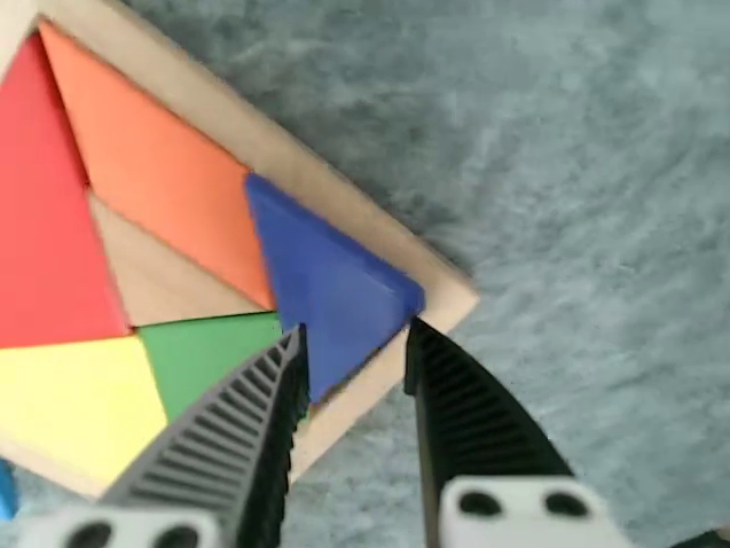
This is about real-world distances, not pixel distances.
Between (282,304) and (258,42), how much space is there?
0.057 m

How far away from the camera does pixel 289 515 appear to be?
0.173 metres

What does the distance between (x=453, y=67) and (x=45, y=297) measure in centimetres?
10.7

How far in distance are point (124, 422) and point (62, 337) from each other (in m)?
0.030

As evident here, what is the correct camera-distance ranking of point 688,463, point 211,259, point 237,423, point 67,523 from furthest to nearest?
point 688,463, point 211,259, point 237,423, point 67,523

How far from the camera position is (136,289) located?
0.122 m

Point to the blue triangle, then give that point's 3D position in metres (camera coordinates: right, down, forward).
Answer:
(326, 291), at (-0.009, 0.004, 0.121)

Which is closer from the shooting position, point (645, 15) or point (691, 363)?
point (645, 15)

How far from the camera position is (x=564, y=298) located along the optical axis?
138 mm

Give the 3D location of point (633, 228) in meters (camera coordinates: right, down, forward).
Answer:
(0.065, -0.011, 0.129)

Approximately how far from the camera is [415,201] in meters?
0.124

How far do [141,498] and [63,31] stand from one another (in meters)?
0.085

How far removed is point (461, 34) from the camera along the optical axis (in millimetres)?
107

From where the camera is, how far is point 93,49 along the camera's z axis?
0.099 meters

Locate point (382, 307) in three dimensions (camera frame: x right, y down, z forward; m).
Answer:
(0.004, 0.008, 0.123)

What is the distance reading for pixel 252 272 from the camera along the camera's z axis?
121 millimetres

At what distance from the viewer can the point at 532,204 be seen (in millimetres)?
125
